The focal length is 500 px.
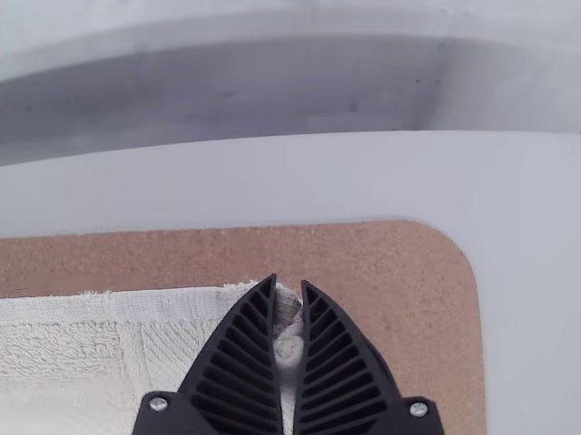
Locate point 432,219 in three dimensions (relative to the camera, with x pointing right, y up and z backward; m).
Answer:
(0.076, 0.005, -0.272)

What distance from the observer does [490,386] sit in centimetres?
23.7

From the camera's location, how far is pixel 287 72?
1.762 feet

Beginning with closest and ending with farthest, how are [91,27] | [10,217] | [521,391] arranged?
[521,391]
[10,217]
[91,27]

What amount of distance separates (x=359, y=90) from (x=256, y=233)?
0.359 metres

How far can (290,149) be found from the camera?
0.952ft

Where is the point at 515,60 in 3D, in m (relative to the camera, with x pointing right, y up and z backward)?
(0.260, 0.201, -0.511)

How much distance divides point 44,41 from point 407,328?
0.468 meters

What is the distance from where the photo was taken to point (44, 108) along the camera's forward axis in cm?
55.2

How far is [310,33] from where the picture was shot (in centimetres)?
48.2

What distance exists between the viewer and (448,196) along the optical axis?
0.277 meters

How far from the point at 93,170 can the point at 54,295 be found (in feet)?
0.271

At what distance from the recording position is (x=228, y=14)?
17.73 inches

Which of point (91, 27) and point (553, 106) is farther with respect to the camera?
point (553, 106)

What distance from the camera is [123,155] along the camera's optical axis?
0.958 ft

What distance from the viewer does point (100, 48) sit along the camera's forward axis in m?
0.474

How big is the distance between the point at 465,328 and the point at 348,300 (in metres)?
0.064

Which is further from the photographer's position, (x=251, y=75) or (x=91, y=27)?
(x=251, y=75)

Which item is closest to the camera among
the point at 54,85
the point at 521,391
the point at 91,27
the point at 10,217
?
the point at 521,391

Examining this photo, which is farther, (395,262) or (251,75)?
(251,75)

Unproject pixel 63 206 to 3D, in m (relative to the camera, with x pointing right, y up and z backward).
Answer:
(-0.145, 0.014, -0.279)

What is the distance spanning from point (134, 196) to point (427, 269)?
17.0cm

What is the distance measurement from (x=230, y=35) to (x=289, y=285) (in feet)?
1.079
